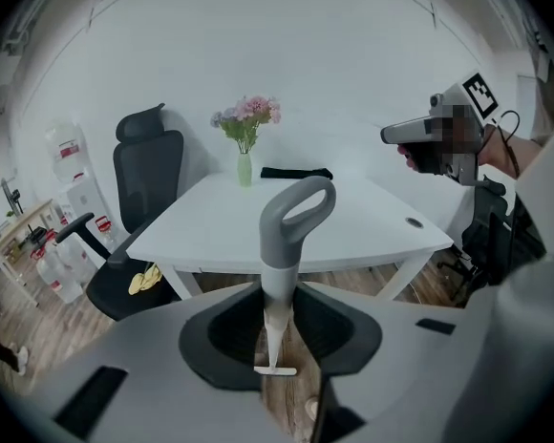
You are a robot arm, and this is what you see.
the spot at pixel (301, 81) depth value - 50 cm
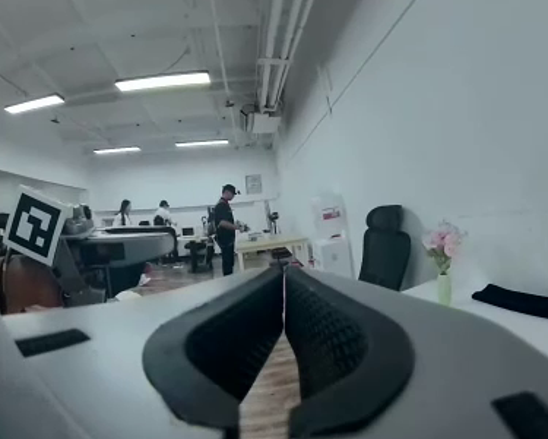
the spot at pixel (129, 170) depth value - 517 cm
